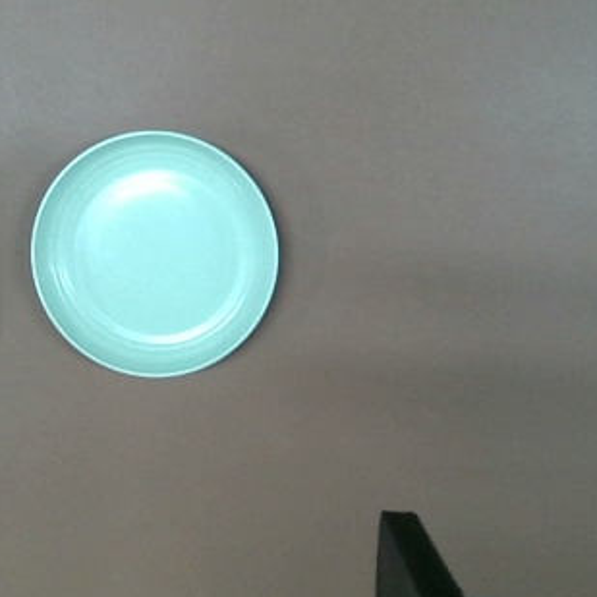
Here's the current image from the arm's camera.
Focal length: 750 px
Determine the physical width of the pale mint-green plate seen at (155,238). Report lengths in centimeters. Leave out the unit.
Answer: 19.8
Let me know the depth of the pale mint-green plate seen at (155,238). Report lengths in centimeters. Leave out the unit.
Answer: 62.1
